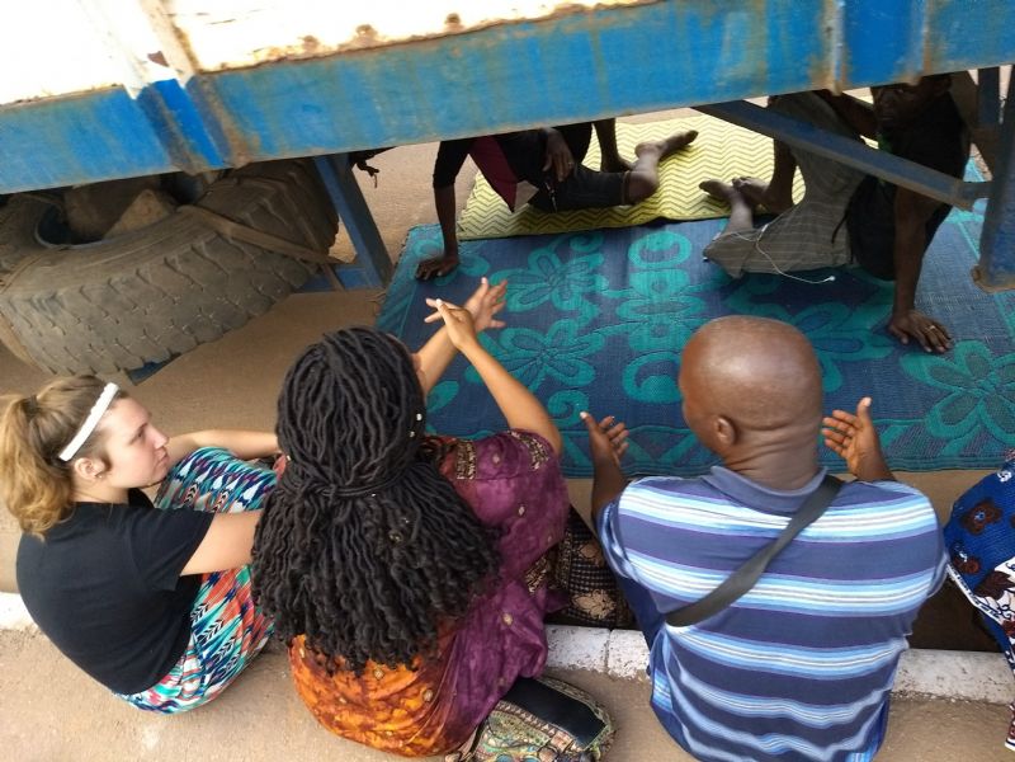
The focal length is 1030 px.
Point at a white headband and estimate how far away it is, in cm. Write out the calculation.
Position in the image: (90, 422)
Edges: (64, 461), (116, 385)
Size in pixels = √((116 - 64)² + (461 - 385)²) = 92 px
True size ≈ 17.2 cm
Distance from the camera = focal length × true size / size in pixels = 1030 × 17.2 / 92 = 192.6 cm
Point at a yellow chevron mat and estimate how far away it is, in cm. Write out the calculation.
Position in the image: (666, 201)
Edges: (458, 229), (770, 147)
Size in pixels = √((770 - 458)² + (229 - 147)²) = 323 px
True size ≈ 113.1 cm
Distance from the camera = focal length × true size / size in pixels = 1030 × 113.1 / 323 = 360.7 cm
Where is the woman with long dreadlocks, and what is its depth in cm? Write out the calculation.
Position in the image: (406, 541)
Edges: (418, 755), (433, 301)
Size in pixels = √((433 - 418)² + (755 - 301)²) = 454 px
True size ≈ 77.7 cm
Distance from the camera = focal length × true size / size in pixels = 1030 × 77.7 / 454 = 176.3 cm
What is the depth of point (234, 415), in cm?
308.5
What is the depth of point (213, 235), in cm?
237.9
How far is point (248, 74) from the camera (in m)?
1.66
